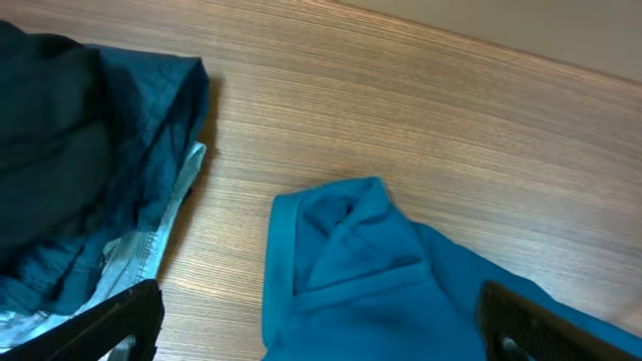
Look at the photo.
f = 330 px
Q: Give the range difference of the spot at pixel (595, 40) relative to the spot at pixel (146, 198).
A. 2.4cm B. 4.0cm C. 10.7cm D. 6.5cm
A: D
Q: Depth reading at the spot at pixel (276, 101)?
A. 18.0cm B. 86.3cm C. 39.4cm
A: C
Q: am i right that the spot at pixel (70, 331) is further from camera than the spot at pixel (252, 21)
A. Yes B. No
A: B
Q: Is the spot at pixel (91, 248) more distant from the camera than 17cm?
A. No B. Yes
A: B
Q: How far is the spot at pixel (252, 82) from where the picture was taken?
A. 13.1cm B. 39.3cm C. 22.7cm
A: B
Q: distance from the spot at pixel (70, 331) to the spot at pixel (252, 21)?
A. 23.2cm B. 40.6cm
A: B
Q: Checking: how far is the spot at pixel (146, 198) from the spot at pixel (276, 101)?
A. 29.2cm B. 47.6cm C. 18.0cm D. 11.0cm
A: C
